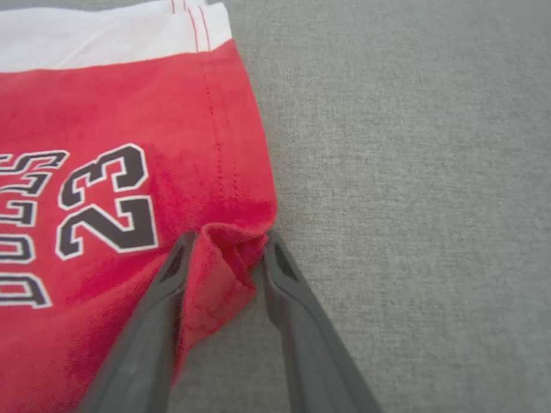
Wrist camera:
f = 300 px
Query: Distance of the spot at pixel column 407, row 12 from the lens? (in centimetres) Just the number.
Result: 16.8
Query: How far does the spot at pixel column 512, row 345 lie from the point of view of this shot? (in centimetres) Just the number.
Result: 9.3
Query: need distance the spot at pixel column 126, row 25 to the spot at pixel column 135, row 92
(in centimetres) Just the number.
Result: 4.5
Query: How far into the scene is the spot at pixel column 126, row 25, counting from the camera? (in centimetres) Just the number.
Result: 14.2
